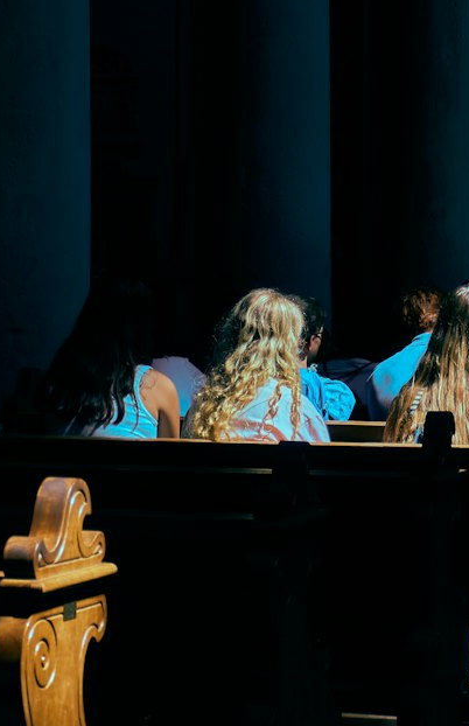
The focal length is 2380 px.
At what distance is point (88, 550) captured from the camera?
3.44 metres

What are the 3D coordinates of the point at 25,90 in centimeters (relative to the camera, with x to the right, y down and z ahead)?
(-60, -78, 688)

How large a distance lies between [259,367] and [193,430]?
31 centimetres

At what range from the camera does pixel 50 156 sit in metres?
6.95

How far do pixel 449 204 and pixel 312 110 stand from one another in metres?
3.11

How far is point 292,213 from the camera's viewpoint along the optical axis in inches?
404

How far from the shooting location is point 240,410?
249 inches

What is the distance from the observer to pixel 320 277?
1045 centimetres

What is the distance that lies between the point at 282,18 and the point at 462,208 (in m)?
3.30

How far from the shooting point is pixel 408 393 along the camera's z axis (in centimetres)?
669

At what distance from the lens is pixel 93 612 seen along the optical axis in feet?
11.5

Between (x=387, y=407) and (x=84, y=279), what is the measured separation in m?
1.78

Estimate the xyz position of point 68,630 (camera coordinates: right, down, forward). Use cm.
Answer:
(-24, 38, 340)

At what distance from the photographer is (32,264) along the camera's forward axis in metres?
6.93

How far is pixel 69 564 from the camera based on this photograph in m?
3.38

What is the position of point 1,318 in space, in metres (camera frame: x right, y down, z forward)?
(-0.67, -0.13, 6.89)
